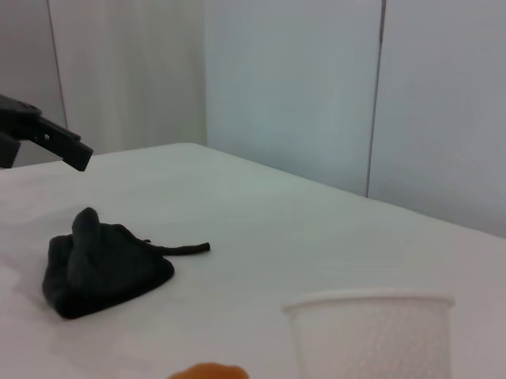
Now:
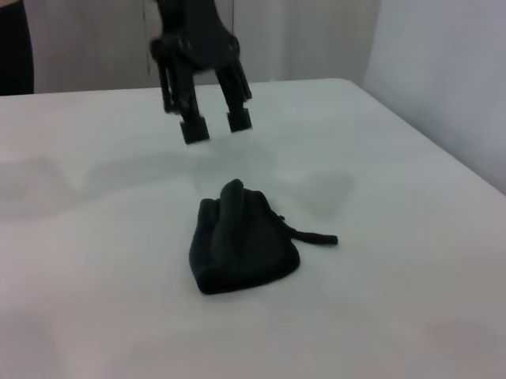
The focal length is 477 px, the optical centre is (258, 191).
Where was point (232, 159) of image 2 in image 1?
hidden
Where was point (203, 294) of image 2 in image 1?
[65, 319]
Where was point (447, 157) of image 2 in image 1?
[295, 177]
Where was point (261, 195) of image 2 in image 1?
[120, 226]
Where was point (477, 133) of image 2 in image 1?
[313, 152]
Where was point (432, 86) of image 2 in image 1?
[266, 126]
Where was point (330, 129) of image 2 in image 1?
[182, 175]
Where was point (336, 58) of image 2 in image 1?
[178, 141]
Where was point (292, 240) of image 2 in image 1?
[164, 256]
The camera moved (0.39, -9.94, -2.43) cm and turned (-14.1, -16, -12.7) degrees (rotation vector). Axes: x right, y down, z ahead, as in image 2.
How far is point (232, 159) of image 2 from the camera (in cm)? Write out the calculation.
Match in image 1: hidden, so can't triangulate
Depth by eye ≈ 57.8 cm
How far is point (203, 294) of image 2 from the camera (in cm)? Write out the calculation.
Match in image 1: (65, 319)
Lens distortion: small
Corrected for the turn = (65, 319) rotated by (14.1, 16, 12.7) degrees = (202, 167)
Disparity in y = 167 - 294 = -127 px
Pixels from centre = 167 - 191 = -24 px
Depth = (focal length * move down - pixels from centre * move ahead) / disparity = (477 * (-9.94) - (-24) * (-2.43)) / (-127) = (-4741.38 - 58.32) / (-127) = -4799.7 / (-127) = 37.8 cm
